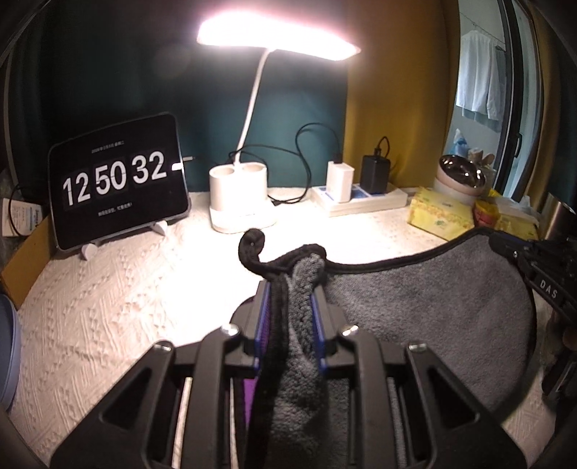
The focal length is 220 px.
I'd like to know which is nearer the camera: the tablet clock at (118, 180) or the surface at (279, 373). The surface at (279, 373)
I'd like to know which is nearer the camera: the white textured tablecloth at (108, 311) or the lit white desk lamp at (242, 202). The white textured tablecloth
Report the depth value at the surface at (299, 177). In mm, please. 406 millimeters
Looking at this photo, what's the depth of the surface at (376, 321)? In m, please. 0.115 meters
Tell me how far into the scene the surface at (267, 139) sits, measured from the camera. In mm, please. 349 millimeters
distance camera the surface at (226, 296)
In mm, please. 218 millimeters
